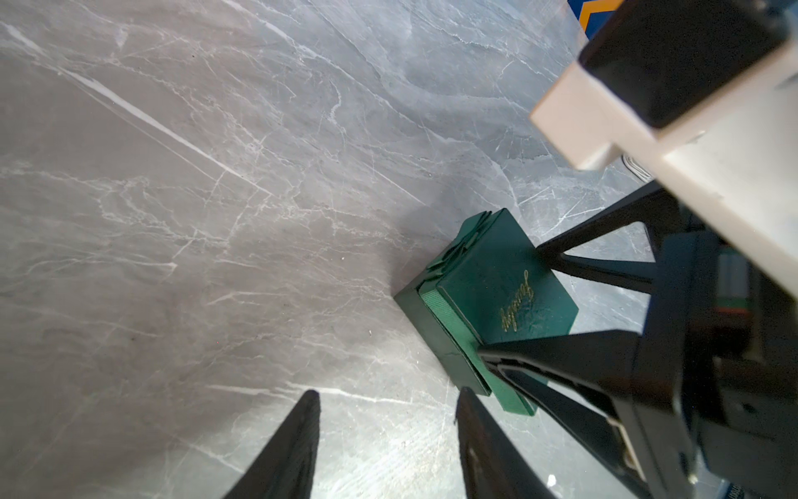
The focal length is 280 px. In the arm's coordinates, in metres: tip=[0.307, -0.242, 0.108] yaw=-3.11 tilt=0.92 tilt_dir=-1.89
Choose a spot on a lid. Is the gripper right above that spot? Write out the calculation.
Lid: at (497, 285)
Going straight down, the gripper lands at: (329, 384)
Error right in the image ≈ 0.082 m
Error up in the image ≈ 0.051 m
Image right, in the arm's axes = (cos(yaw), sin(yaw)) = (cos(-3.11), sin(-3.11)) = (-1.000, -0.032)
Image up, in the arm's axes = (-sin(yaw), cos(yaw)) = (0.032, -1.000)
Move = error right * image right + error up * image up = 0.082 * (-1.000, -0.032) + 0.051 * (0.032, -1.000) = (-0.080, -0.054) m
Target = tip + move = (0.307, -0.242) + (-0.080, -0.054) = (0.227, -0.296) m
Length of the move = sqrt((-0.080)^2 + (-0.054)^2) = 0.097 m
Lined up (within 0.02 m)? 0.097 >= 0.02, so no
